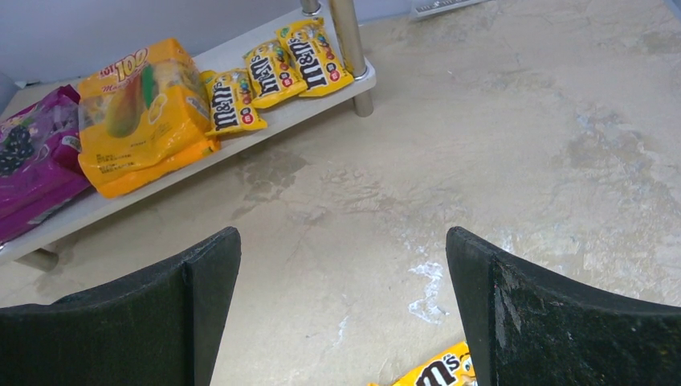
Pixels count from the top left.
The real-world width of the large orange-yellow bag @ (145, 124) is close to 138 mm.
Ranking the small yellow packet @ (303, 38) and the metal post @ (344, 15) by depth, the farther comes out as the small yellow packet.
